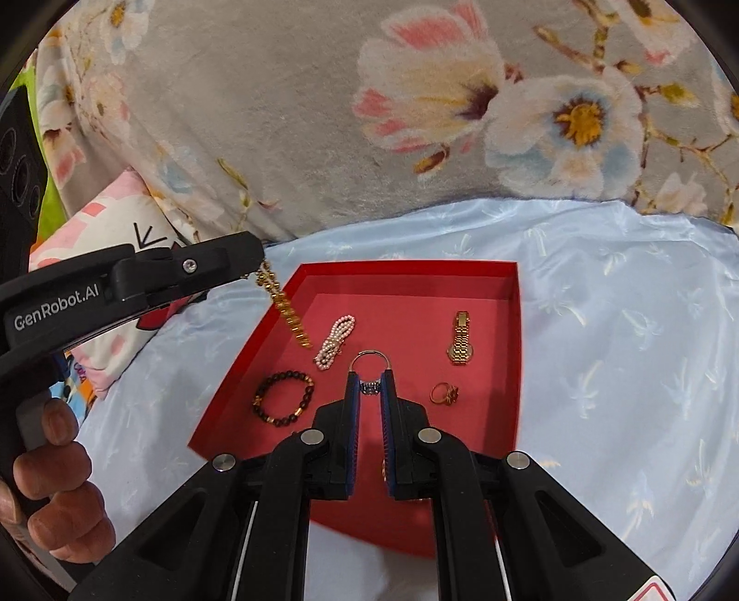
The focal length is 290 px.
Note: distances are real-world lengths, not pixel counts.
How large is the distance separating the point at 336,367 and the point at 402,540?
17.1 cm

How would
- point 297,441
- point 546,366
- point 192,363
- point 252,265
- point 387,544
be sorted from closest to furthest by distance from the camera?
point 297,441, point 252,265, point 387,544, point 546,366, point 192,363

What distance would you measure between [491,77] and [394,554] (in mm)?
425

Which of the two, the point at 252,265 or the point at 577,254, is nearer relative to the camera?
the point at 252,265

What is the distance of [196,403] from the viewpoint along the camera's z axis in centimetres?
28.8

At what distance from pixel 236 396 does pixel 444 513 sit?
0.249 meters

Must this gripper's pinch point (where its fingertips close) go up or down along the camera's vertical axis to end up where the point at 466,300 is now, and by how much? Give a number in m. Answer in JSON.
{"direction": "up", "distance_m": 0.047}

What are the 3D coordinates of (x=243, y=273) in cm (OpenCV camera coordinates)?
(-5.4, -1.6, 11.2)

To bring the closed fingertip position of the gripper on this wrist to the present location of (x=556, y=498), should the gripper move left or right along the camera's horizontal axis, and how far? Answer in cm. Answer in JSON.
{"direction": "right", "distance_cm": 4.2}

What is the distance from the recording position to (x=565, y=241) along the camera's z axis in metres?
0.259

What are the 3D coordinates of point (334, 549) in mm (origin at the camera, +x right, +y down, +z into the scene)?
(-27, 173, 153)

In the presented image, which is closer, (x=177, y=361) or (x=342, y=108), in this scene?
(x=342, y=108)

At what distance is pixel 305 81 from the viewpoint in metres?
0.244

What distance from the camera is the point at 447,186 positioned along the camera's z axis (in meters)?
0.341

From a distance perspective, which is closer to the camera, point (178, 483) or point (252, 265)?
point (252, 265)

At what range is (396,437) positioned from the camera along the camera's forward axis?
0.255 feet

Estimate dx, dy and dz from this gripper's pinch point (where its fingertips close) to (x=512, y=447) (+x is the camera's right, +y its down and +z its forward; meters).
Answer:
(0.083, 0.045, 0.012)

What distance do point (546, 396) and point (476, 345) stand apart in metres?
0.081

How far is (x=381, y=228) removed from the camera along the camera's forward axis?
376 millimetres

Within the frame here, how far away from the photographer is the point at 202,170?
367 millimetres

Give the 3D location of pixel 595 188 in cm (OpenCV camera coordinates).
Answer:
(29.7, -16.1, 26.6)

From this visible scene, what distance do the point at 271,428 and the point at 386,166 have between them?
0.330 metres

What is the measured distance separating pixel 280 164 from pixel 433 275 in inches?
10.40

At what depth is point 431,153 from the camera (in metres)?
0.305

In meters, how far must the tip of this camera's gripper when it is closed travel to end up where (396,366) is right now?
0.130

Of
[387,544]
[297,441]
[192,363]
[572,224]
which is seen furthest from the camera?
[192,363]

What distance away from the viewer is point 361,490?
184mm
